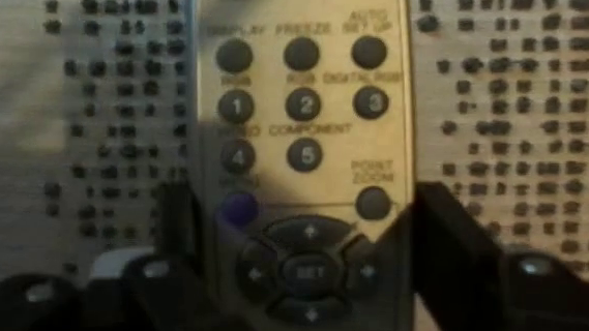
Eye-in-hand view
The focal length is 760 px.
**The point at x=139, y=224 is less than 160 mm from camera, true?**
No.

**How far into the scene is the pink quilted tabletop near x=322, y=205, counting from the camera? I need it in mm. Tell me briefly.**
I can't answer that: there isn't a pink quilted tabletop in the photo.

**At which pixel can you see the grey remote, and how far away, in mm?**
x=301, y=24, 157 mm

